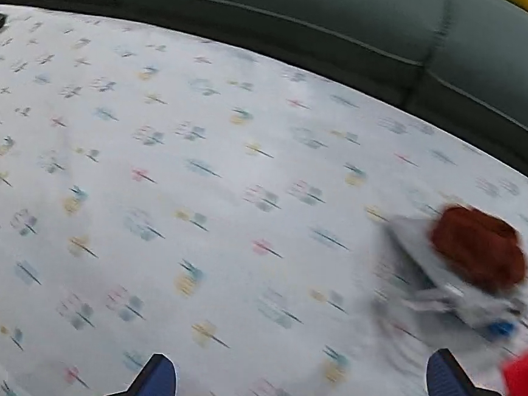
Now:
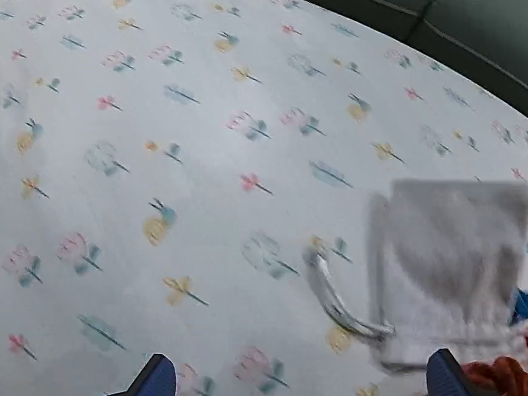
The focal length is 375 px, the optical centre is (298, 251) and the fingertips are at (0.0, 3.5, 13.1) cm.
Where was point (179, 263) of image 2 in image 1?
[205, 312]
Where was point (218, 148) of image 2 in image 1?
[236, 217]
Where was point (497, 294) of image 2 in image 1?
[483, 335]
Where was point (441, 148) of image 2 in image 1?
[427, 208]
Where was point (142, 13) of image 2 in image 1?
[166, 88]
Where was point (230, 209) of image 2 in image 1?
[246, 269]
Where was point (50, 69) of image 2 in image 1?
[88, 139]
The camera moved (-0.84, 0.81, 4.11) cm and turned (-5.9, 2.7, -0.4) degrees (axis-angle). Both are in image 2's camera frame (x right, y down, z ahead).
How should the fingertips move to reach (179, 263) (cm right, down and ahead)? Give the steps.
In image 1: (205, 312)
Lens distortion: too large to triangulate
Estimated depth ≈ 15.9 cm
Right of the camera ≈ -5.2 cm
Down from the camera ≈ 0.5 cm
From the fingertips = (right, down, depth) - fingertips = (-5.2, 0.5, 15.9) - (0.0, 3.5, 13.1) = (-5.2, -3.0, 2.8) cm
Would the fingertips close on that exact spot? no
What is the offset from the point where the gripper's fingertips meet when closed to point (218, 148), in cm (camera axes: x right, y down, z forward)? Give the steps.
In image 1: (236, 217)
Lens distortion: too large to triangulate
Estimated depth ≈ 18.4 cm
Right of the camera ≈ -4.1 cm
Down from the camera ≈ -5.3 cm
From the fingertips = (right, down, depth) - fingertips = (-4.1, -5.3, 18.4) - (0.0, 3.5, 13.1) = (-4.1, -8.8, 5.3) cm
Would the fingertips close on that exact spot? no
